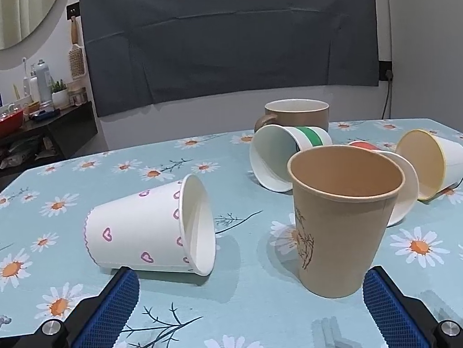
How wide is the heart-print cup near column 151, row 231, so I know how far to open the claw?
58 mm

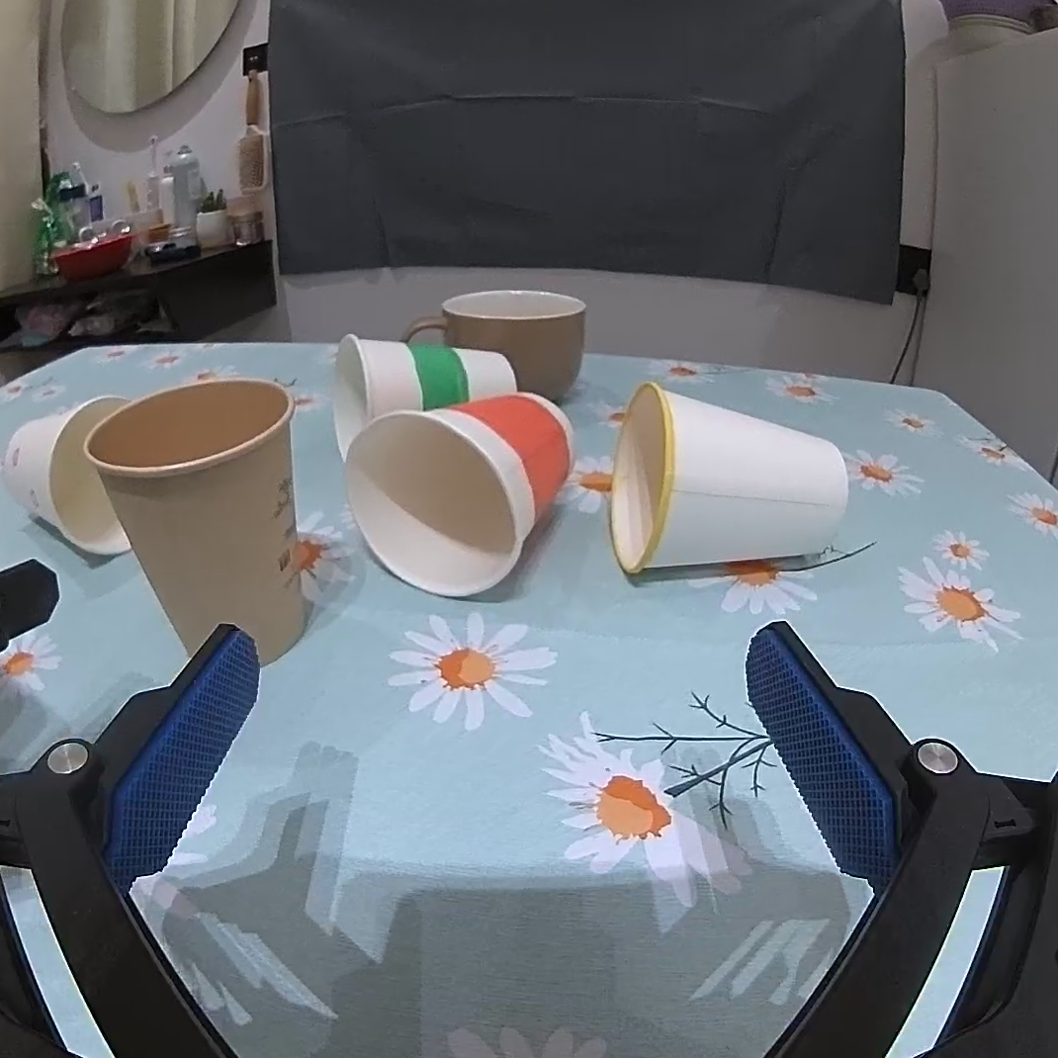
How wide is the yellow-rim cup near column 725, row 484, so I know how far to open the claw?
63 mm

